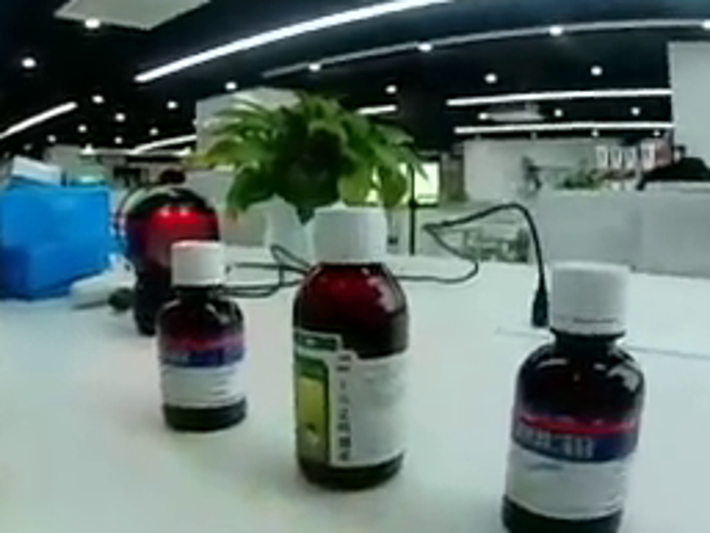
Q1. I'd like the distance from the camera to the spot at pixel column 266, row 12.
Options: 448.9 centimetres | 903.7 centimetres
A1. 448.9 centimetres

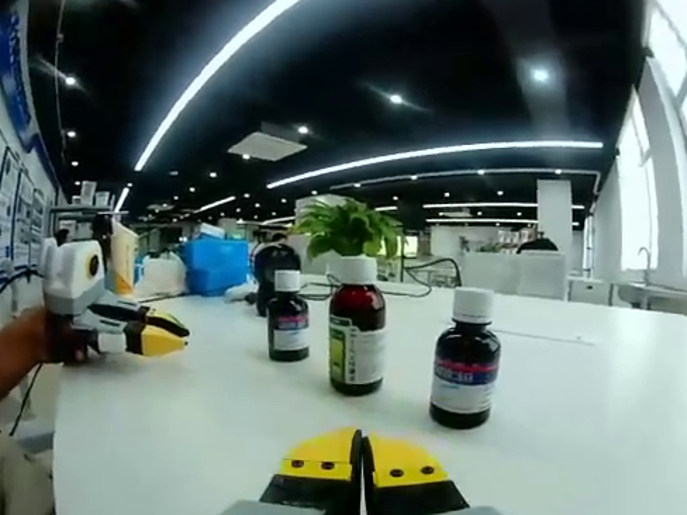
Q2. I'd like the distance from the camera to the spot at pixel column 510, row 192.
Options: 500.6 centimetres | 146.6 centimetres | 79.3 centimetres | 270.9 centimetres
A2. 500.6 centimetres

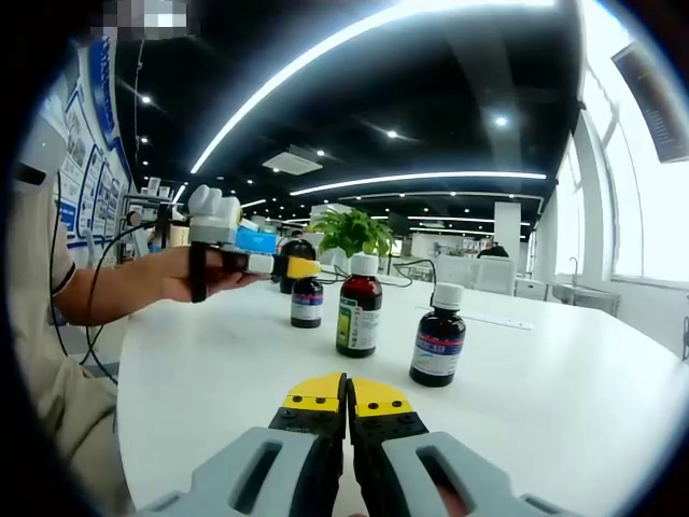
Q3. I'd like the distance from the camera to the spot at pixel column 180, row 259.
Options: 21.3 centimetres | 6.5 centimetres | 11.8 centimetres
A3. 21.3 centimetres

